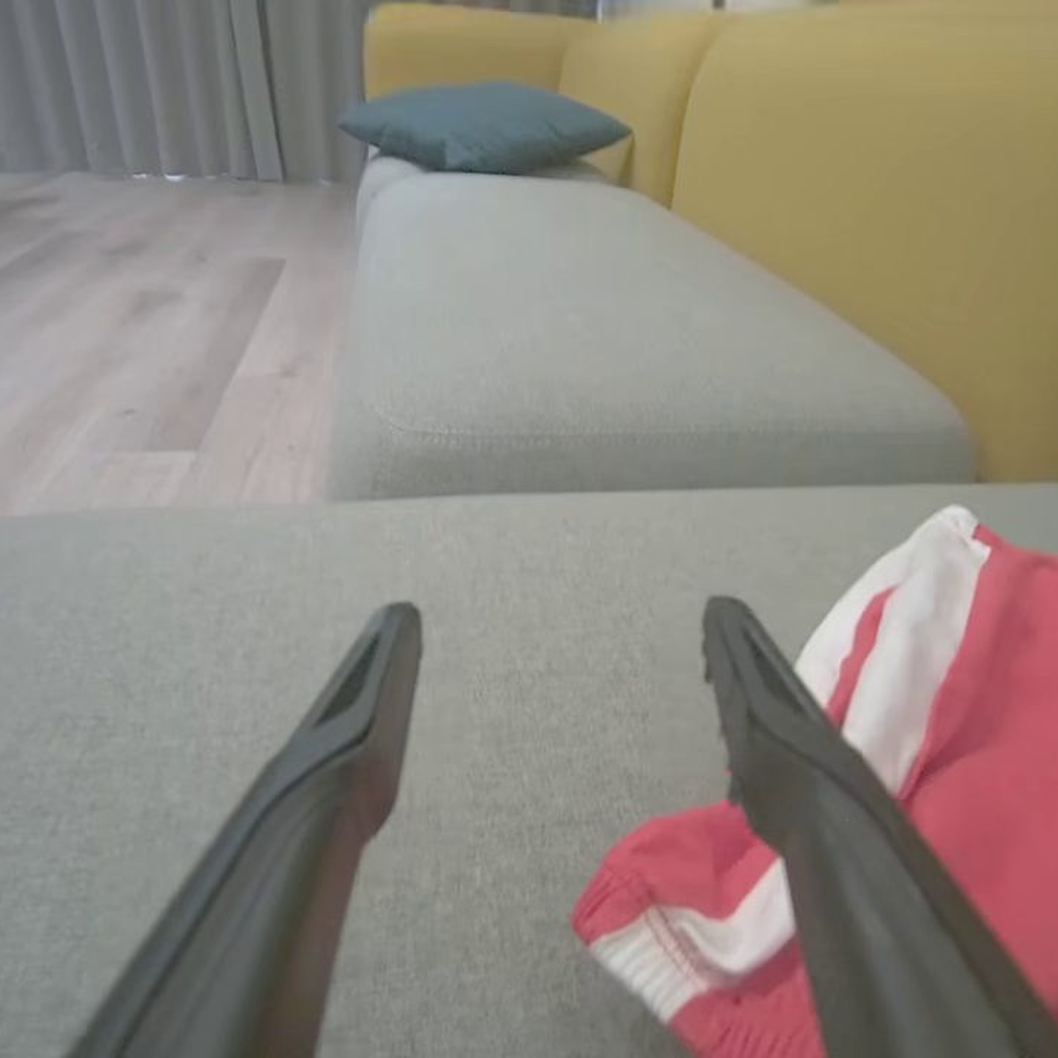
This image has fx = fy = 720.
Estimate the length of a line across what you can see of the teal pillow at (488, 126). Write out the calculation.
Physical size: about 62.7 cm
Edges: (343, 118), (627, 134)
Size in pixels = sqrt((627 - 343)^2 + (134 - 118)^2) = 284 px
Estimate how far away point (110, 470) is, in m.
1.071
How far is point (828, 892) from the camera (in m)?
0.068
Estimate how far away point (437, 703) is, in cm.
25.0
